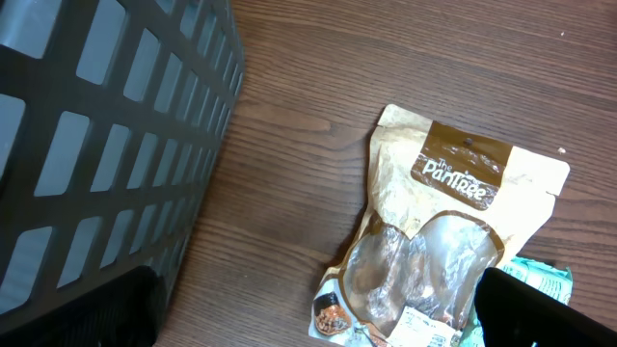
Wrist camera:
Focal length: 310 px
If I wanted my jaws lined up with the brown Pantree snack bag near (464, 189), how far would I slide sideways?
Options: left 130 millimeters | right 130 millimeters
right 130 millimeters

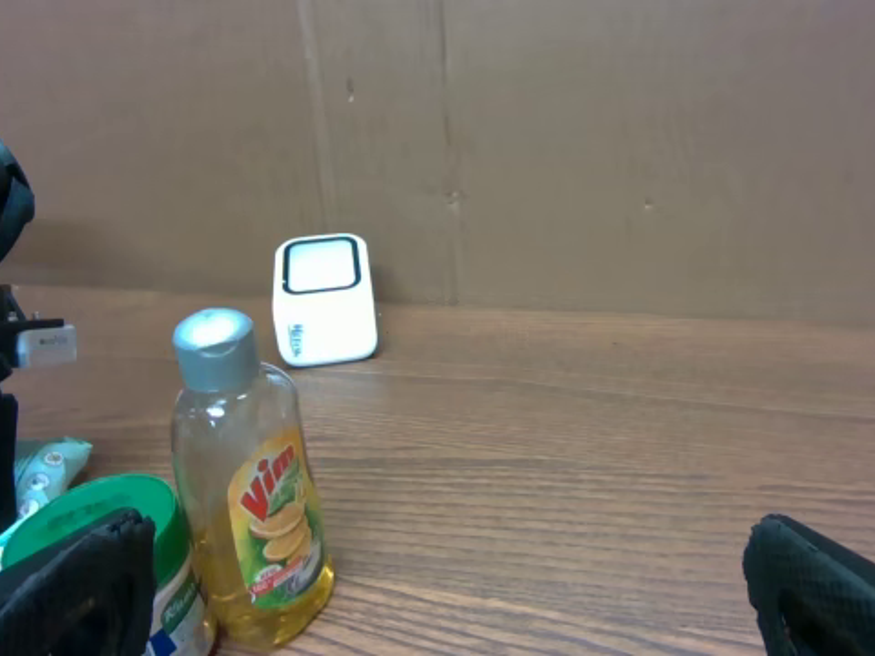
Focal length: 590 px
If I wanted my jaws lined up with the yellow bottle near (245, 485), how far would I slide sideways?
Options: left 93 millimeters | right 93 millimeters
left 93 millimeters

